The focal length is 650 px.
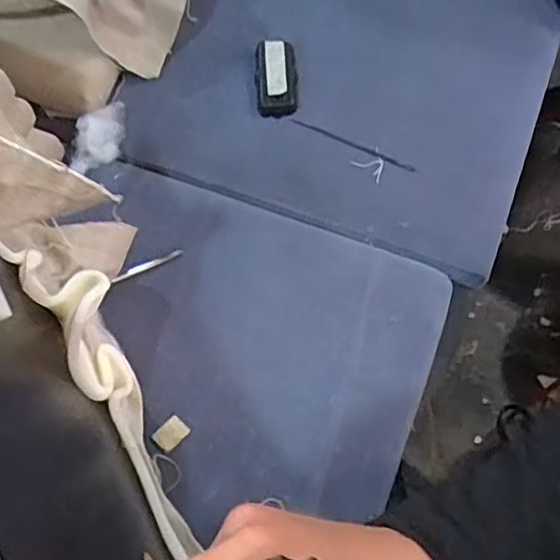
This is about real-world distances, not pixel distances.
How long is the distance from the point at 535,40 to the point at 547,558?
28.93 inches

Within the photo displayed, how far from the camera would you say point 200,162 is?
828mm

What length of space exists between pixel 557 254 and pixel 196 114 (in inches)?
42.12

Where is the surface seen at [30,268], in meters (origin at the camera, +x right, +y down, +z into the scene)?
(-0.235, -0.011, 0.612)

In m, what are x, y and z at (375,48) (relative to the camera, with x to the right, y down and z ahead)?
(0.143, -0.346, 0.987)

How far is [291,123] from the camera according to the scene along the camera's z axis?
2.746 ft

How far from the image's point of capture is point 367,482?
0.69 meters

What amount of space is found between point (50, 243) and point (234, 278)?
0.22m

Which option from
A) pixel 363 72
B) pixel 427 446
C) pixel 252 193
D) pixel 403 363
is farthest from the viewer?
pixel 427 446

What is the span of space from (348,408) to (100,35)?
0.54 meters

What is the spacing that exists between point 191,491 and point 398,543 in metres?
0.44

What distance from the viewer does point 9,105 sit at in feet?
2.37

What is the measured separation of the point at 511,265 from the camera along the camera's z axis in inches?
60.89

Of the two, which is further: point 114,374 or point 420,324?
point 420,324

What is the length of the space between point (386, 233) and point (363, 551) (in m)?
0.55

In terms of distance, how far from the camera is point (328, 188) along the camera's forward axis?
2.619 ft

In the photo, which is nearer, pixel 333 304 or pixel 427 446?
pixel 333 304

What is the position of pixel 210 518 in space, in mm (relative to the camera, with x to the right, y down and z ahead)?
(-72, 246, 666)

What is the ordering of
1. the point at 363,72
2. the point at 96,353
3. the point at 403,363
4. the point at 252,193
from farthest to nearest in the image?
1. the point at 363,72
2. the point at 252,193
3. the point at 403,363
4. the point at 96,353

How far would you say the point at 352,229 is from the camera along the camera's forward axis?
79.1cm

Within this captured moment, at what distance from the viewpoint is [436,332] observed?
0.74 meters

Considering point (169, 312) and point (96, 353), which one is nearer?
point (96, 353)

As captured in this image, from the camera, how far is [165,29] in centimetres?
87.3
